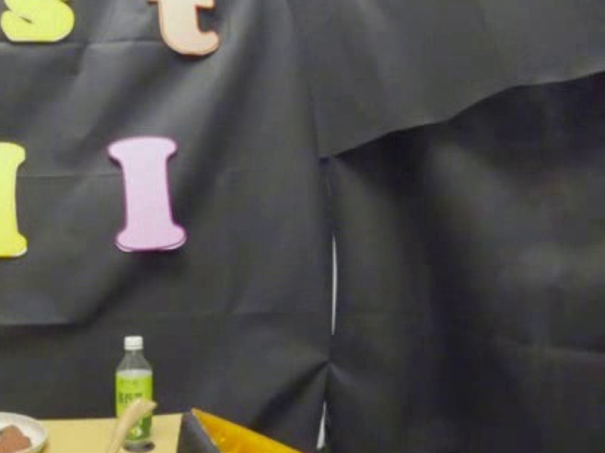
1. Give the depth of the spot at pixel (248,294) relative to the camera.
116.2 cm
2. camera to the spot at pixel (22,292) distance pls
90.4 cm
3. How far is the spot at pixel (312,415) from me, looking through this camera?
120.6 cm
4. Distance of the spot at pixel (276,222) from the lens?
121.0 cm
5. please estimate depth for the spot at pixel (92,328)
97.8 cm
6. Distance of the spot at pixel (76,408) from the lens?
93.7 cm
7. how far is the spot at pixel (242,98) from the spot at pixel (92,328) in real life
78.4 cm
